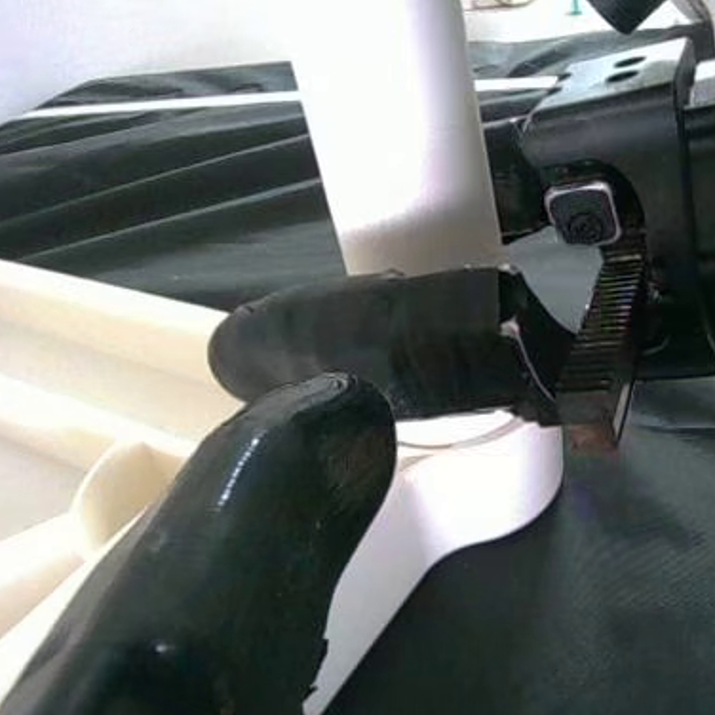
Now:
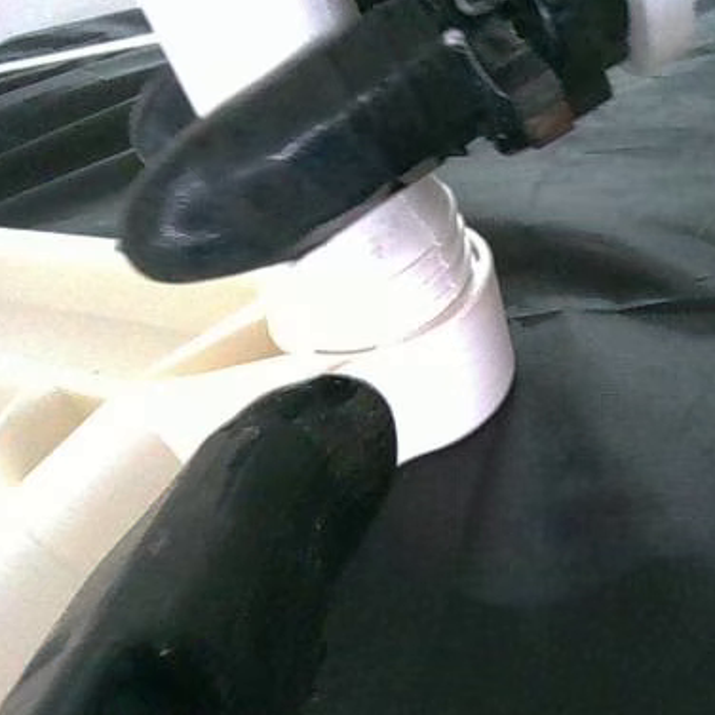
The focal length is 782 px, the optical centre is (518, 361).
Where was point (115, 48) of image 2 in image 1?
[193, 105]
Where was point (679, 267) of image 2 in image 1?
out of view
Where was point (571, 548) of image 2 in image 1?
[624, 656]
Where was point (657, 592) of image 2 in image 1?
[703, 708]
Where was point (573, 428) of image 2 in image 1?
[627, 540]
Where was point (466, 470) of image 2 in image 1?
[526, 568]
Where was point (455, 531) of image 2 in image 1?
[515, 627]
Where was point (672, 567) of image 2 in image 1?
out of view
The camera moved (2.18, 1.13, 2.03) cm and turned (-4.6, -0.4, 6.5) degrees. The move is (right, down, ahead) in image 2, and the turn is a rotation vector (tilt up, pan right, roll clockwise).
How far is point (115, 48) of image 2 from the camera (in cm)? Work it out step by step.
In image 1: (193, 105)
Lens distortion: small
Without the rotation = (193, 105) rotated by (4.6, 0.4, -6.5) degrees = (159, 74)
Shift in x = 159 - 115 = 44 px
Pixels from centre = 159 - 518 = -359 px
Depth = (focal length * move right - pixels from centre * move ahead) / shift = (782 * 2.18 - (-359) * 2.03) / 44 = (1704.76 - (-728.77)) / 44 = 2433.53 / 44 = 55.3 cm
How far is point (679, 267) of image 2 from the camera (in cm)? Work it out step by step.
In image 1: out of view, so can't triangulate
Estimated depth ≈ 23.7 cm
